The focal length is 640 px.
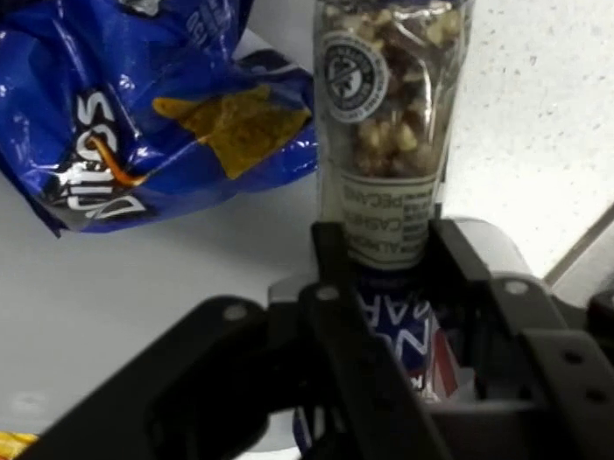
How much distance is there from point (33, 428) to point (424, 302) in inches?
11.15

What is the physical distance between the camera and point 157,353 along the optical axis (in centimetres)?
10.7

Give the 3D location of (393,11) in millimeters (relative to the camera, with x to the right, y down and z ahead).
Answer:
(18, -45, 132)

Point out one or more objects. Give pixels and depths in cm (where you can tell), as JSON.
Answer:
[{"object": "crumpled blue chip bag", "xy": [123, 123], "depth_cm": 21.8}, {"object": "clear-wrapped nut bar", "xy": [395, 96]}]

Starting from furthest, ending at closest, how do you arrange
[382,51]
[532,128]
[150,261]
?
[150,261] > [532,128] > [382,51]

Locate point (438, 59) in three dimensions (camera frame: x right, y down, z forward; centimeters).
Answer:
(2.8, -3.7, 13.7)

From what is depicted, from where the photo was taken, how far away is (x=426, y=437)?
0.082 m

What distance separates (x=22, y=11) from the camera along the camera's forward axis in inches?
7.87

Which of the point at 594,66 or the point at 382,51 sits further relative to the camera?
the point at 594,66

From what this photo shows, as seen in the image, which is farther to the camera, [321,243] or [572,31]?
[572,31]

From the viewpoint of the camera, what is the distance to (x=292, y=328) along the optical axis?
12.6 cm

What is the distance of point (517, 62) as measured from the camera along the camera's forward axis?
0.263 meters

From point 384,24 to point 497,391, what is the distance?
0.076 meters

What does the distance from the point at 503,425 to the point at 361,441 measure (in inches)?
0.96

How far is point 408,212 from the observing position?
15.5 cm

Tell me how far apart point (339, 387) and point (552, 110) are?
221mm

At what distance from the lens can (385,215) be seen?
156mm

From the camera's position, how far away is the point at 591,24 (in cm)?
25.4
